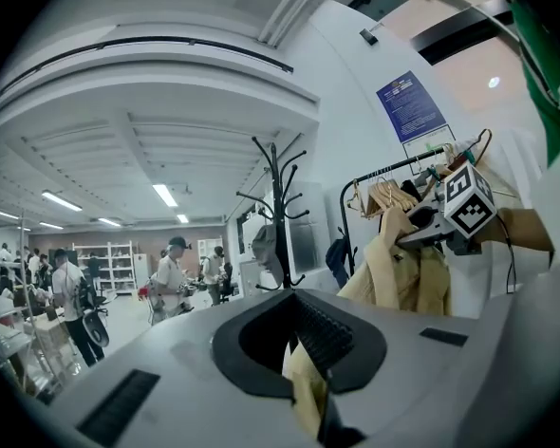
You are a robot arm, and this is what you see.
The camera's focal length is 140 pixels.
Of pixel x=251, y=274 and pixel x=195, y=257, the one with the larger depth is pixel x=195, y=257.
Pixel x=285, y=142 lies at roughly 1.65 m from the camera.
The z-distance from the camera to pixel x=267, y=114 is 1.07 m.
Pixel x=304, y=294 has a depth from the camera of 0.10 m.
The distance from the camera to pixel x=265, y=299 is 0.09 m.
The picture puts pixel x=287, y=129 at a depth of 1.56 m.
A string stretched from pixel x=287, y=129 to pixel x=267, y=114 would measure 0.56 m.
